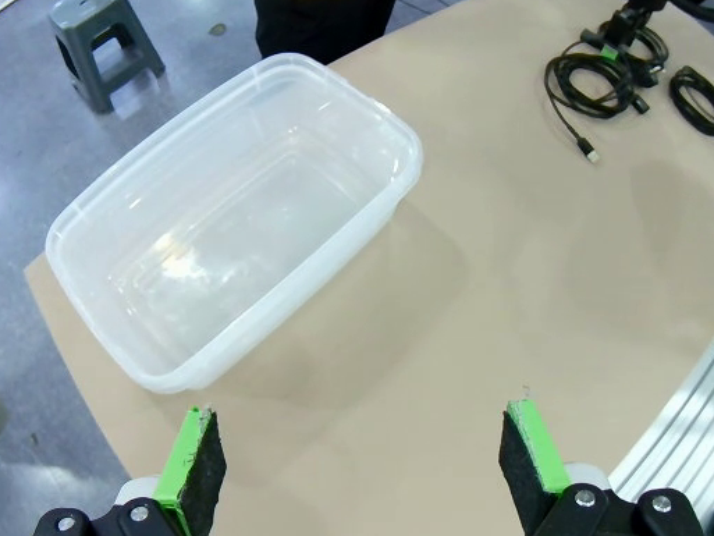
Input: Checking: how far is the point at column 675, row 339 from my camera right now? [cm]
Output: Estimated at 50.2 centimetres.
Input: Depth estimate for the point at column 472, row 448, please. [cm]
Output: Its depth is about 45.5 centimetres.
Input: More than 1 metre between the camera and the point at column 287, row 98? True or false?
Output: false
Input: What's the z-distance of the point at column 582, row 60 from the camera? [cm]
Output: Looks like 66.7 centimetres.
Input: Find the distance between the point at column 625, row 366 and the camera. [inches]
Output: 19.3 inches or so.
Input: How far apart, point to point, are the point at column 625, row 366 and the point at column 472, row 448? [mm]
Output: roughly 196 millimetres
